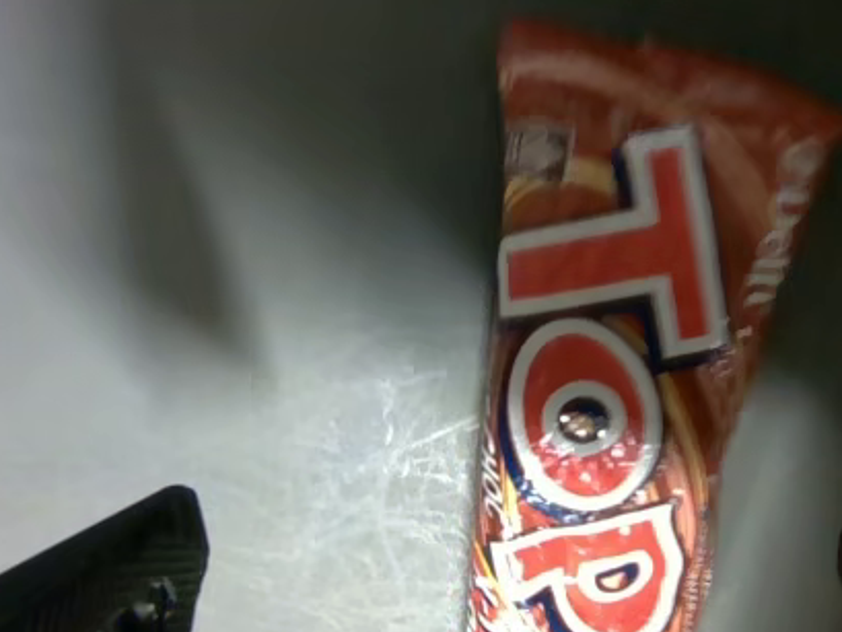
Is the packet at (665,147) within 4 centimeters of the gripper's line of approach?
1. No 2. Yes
1.
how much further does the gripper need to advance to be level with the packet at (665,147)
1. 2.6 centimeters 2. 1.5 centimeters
1.
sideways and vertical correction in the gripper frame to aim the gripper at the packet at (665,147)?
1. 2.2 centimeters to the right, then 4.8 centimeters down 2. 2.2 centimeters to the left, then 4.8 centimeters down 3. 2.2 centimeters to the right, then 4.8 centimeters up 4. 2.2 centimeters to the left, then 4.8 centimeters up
3.
